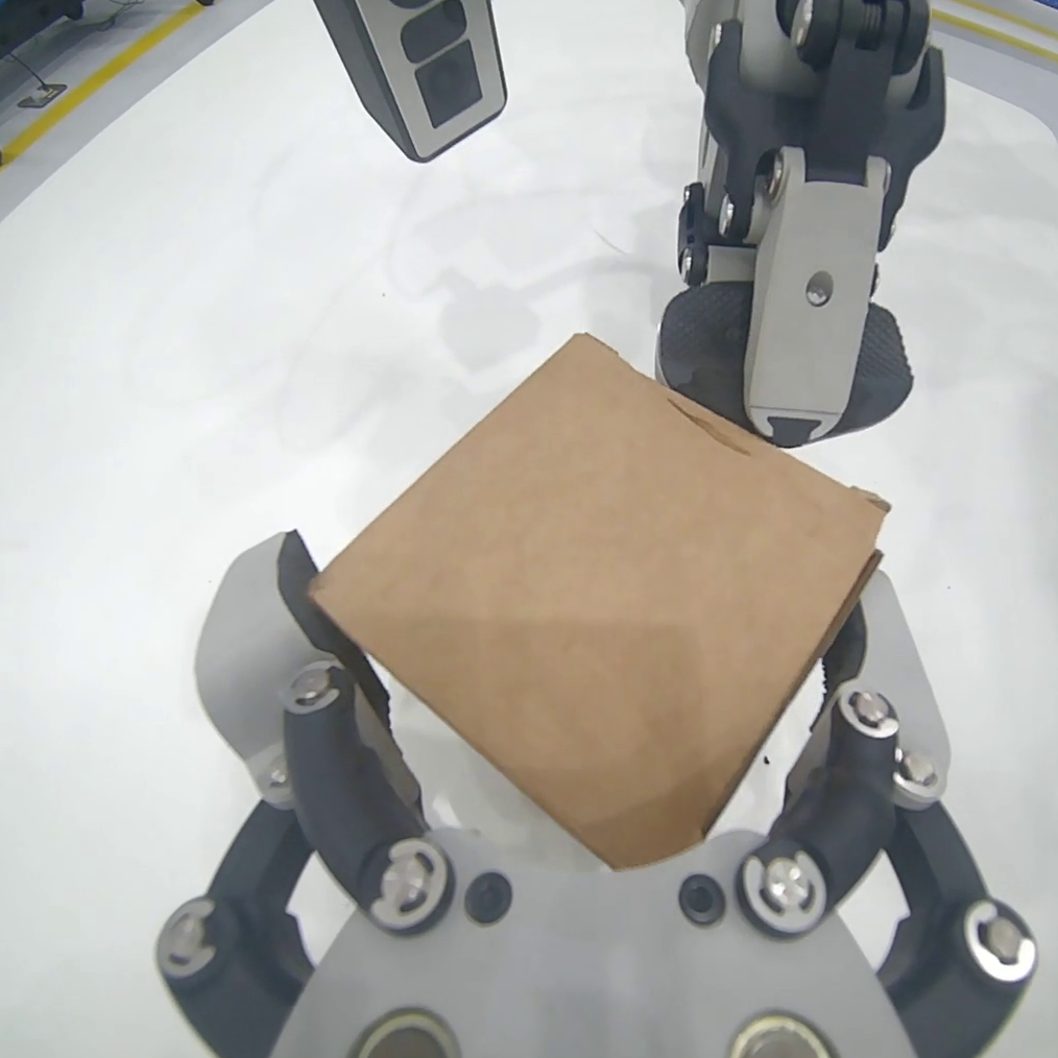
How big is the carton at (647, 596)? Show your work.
Actual span ≈ 8.1 cm
Endpoints: (465, 435), (778, 713)
Span in pixels = √((778 − 465)² + (713 − 435)²) = 419 px
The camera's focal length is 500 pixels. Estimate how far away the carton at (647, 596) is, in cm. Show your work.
Distance from the camera = focal length × actual span / span in pixels = 500 × 8.1 / 419 = 9.7 cm
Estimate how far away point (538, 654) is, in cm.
8.7
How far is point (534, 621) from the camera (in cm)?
8.9
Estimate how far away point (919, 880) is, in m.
0.072
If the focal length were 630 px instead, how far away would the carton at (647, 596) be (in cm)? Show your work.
Distance from the camera = focal length × actual span / span in pixels = 630 × 8.1 / 419 = 12.2 cm
